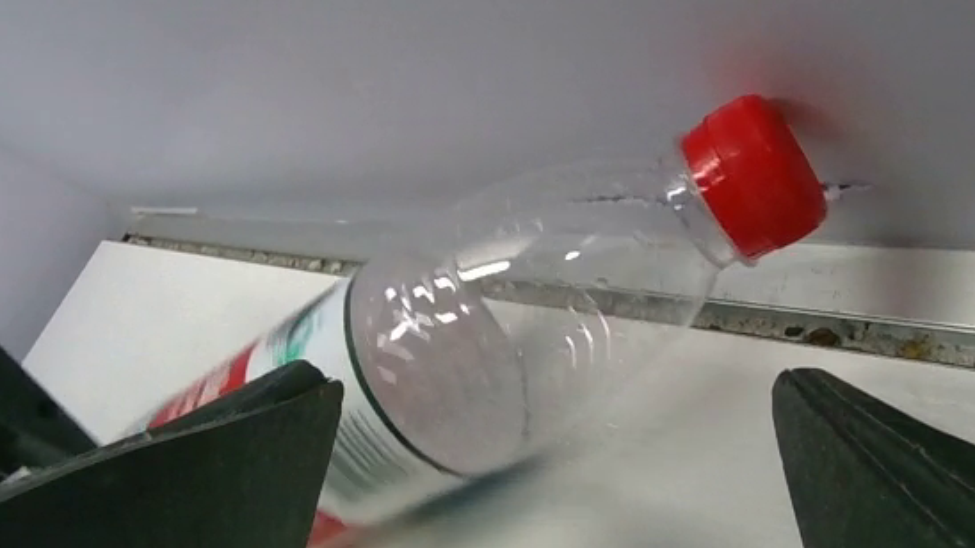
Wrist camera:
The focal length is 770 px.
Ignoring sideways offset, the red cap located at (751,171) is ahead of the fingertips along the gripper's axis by 3.7 cm.
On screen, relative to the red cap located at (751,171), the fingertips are lower.
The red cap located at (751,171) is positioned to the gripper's right.
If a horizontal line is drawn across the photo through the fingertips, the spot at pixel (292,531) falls below it.
